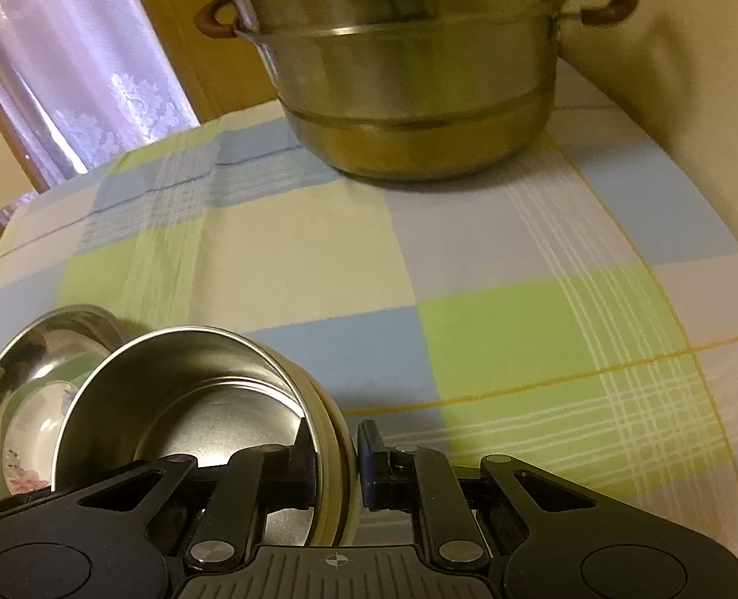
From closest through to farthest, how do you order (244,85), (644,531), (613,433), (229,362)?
(644,531) < (229,362) < (613,433) < (244,85)

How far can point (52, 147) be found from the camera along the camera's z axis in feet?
3.868

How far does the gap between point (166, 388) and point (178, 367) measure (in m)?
0.013

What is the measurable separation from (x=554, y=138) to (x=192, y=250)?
1.180ft

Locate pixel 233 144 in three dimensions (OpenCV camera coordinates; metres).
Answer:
(-0.155, -0.183, 0.454)

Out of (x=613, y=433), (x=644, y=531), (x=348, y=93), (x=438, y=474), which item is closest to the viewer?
(x=644, y=531)

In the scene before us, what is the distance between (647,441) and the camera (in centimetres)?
19.8

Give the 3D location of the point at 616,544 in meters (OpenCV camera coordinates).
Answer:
(0.042, 0.039, 0.052)

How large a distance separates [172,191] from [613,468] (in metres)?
0.475

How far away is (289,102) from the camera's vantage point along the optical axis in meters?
0.322

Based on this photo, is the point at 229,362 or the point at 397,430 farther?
the point at 397,430

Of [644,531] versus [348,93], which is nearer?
[644,531]

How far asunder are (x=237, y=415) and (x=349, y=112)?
0.751ft

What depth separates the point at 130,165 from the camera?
486 mm

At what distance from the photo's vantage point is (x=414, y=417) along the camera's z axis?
0.773 feet

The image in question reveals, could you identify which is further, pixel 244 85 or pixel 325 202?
pixel 244 85

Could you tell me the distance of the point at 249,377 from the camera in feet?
0.529

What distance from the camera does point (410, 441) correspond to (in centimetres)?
22.7

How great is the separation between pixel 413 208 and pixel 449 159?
5.0cm

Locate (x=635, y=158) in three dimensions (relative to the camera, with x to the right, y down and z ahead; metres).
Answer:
(0.260, -0.139, 0.335)

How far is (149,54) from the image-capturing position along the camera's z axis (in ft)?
3.634

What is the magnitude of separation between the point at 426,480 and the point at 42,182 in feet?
4.922

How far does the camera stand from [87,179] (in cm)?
49.8
